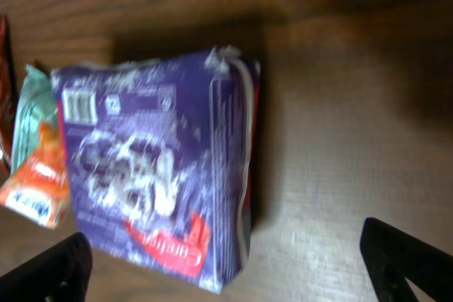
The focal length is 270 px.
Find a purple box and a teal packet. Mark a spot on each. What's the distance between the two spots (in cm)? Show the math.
Purple box: pixel (157, 116), depth ≈ 13.0 cm
Teal packet: pixel (36, 109), depth ≈ 22.3 cm
Offset across the image ≈ 12.2 cm
Depth offset = 22.3 - 13.0 = 9.3 cm
Straight-line distance = sqrt(offset across the image^2 + depth offset^2) = sqrt(12.2^2 + 9.3^2) = 15.3 cm
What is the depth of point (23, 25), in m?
0.26
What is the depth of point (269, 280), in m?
0.19
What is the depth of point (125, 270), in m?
0.26
